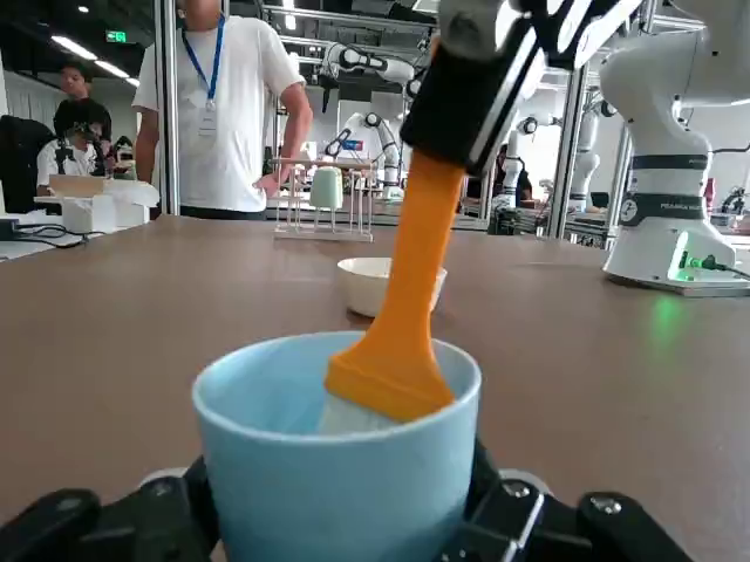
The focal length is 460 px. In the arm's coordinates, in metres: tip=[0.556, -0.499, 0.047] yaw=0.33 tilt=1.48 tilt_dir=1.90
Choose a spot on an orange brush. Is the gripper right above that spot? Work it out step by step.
Orange brush: at (404, 282)
Where the gripper would land: (352, 434)
Error right in the picture: about 0.013 m
Error up in the picture: about -0.024 m (measured in the arm's xy plane; from this camera angle, the point appears above the landing spot)
Picture right, in the arm's axes = (cos(yaw), sin(yaw)) = (cos(0.33), sin(0.33)) = (0.946, 0.324)
Picture up, in the arm's axes = (-sin(yaw), cos(yaw)) = (-0.324, 0.946)
Move = error right * picture right + error up * picture up = 0.013 * (0.946, 0.324) + (-0.024) * (-0.324, 0.946) = (0.020, -0.018) m
Goal = tip + move = (0.556, -0.499) + (0.020, -0.018) = (0.576, -0.517) m
Length of the move = sqrt(0.020^2 + (-0.018)^2) = 0.027 m
Lined up (within 0.02 m)? 0.027 >= 0.02, so no
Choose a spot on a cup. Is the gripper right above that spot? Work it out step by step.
Cup: at (340, 457)
Where the gripper would land: (352, 434)
Error right in the picture: about 0.001 m
Error up in the picture: about -0.067 m
Picture right, in the arm's axes = (cos(yaw), sin(yaw)) = (cos(0.33), sin(0.33)) = (0.946, 0.324)
Picture up, in the arm's axes = (-sin(yaw), cos(yaw)) = (-0.324, 0.946)
Move = error right * picture right + error up * picture up = 0.001 * (0.946, 0.324) + (-0.067) * (-0.324, 0.946) = (0.023, -0.063) m
Goal = tip + move = (0.556, -0.499) + (0.023, -0.063) = (0.579, -0.562) m
Length of the move = sqrt(0.023^2 + (-0.063)^2) = 0.067 m
Lined up (within 0.02 m)? 0.067 >= 0.02, so no
